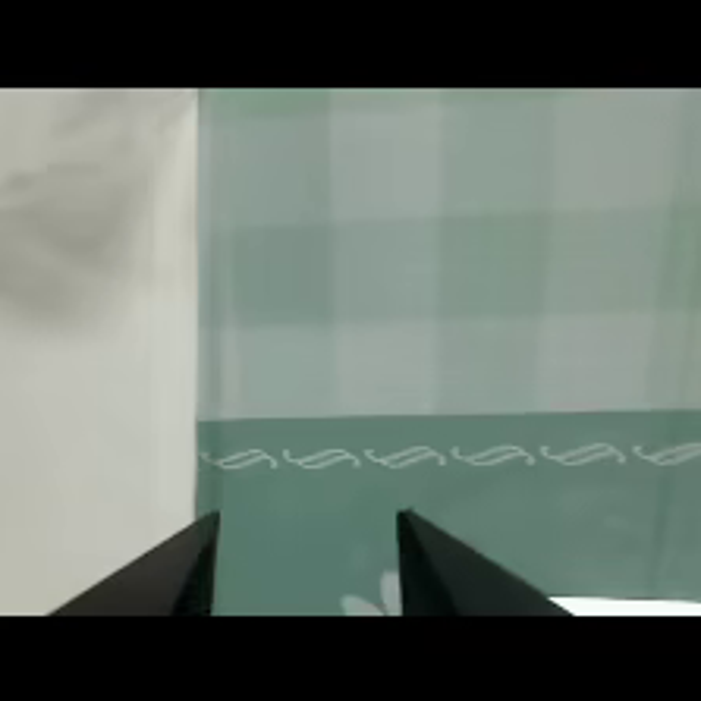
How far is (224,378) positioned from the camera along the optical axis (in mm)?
312

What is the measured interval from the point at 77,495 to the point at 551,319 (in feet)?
0.746

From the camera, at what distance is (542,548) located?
0.325 meters

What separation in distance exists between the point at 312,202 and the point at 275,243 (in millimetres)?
22

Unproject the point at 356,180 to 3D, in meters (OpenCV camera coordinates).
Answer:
(0.002, -0.066, 0.285)

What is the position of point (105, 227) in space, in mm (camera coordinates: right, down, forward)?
(-102, -51, 297)

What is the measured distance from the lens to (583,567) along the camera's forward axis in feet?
1.068

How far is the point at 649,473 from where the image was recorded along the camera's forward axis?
0.312m

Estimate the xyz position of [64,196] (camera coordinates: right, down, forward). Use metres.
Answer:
(-0.118, -0.064, 0.294)

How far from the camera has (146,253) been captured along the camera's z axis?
0.298 m

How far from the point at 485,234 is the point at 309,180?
2.83 inches

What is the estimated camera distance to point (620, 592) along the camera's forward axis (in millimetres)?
327

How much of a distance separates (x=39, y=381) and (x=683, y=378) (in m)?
0.274

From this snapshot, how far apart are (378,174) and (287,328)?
0.072m

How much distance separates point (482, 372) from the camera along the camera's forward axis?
0.998 ft

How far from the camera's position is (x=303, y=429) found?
12.43 inches

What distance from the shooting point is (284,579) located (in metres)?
0.337

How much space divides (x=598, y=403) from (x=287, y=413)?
13.0 centimetres
